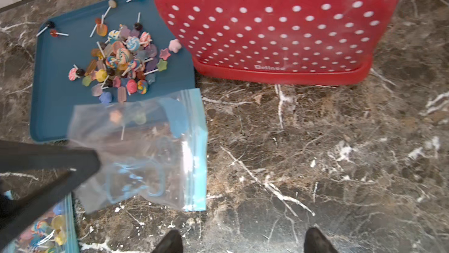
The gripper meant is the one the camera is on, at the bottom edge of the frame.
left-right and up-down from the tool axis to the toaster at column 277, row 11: right: 3.0 centimeters, up: 8.8 centimeters
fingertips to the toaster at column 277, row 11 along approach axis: 14.5 centimeters
